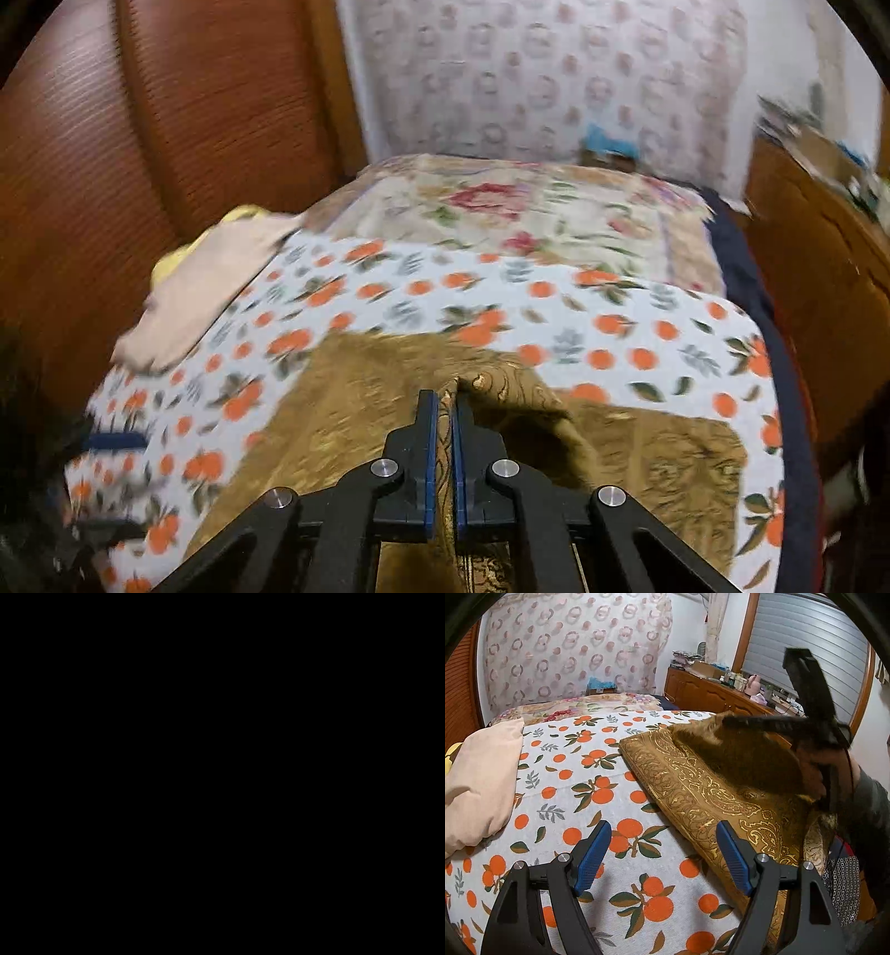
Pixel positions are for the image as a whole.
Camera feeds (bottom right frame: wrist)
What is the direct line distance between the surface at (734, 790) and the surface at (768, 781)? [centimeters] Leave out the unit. 5.8
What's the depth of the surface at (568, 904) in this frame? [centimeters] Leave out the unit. 4.5
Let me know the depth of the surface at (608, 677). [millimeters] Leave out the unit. 1678
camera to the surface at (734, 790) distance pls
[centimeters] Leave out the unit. 22.3
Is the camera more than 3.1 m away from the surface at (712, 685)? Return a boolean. false
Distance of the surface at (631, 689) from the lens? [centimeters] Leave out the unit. 190.4
